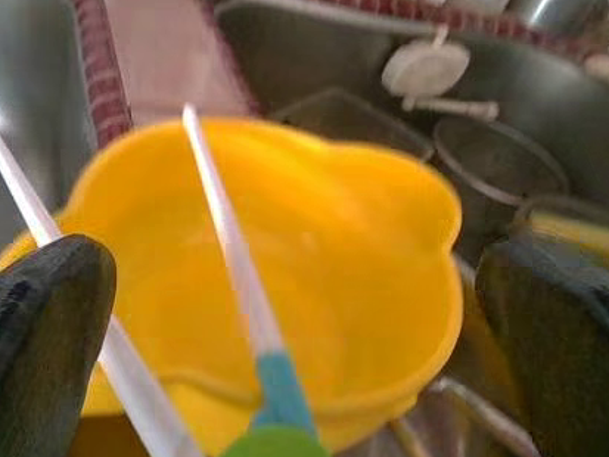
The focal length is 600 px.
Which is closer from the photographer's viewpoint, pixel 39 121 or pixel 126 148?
pixel 126 148

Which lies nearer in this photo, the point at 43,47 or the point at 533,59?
the point at 43,47

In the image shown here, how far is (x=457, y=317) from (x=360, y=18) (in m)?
0.360

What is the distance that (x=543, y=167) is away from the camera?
1.962 feet

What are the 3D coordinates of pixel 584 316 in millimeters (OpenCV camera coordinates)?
(35, 11, 77)

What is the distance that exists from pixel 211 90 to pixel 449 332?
205 millimetres

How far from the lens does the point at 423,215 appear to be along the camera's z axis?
20.5 cm

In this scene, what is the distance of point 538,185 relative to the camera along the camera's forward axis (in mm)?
587

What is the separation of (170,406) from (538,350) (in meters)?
0.064

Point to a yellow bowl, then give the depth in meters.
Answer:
[294, 251], 0.217 meters

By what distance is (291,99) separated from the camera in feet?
1.690

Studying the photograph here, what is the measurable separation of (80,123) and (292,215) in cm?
15.0

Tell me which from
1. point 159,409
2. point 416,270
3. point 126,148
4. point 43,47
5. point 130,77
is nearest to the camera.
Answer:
point 159,409

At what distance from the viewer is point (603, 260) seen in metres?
0.462

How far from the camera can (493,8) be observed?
1.867 feet

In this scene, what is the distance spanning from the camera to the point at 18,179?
0.140 metres

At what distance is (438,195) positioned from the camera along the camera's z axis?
0.685 feet

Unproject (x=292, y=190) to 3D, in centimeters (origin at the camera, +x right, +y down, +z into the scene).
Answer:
(-0.4, -1.3, 21.5)
